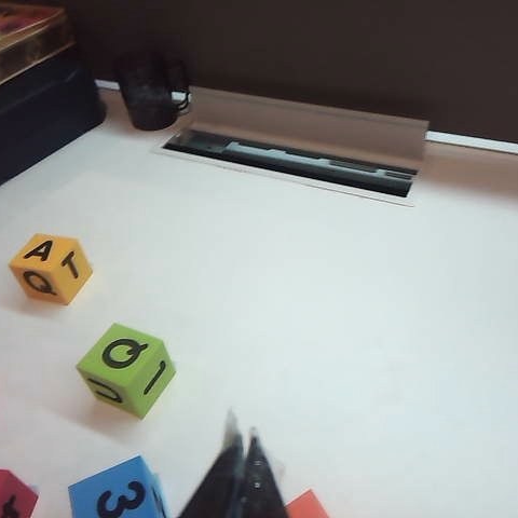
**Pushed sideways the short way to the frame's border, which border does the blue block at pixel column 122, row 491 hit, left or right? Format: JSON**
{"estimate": "left"}

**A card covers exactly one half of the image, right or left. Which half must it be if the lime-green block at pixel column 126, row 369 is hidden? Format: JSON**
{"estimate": "left"}

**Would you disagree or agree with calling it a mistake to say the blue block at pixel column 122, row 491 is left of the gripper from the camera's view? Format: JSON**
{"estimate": "disagree"}

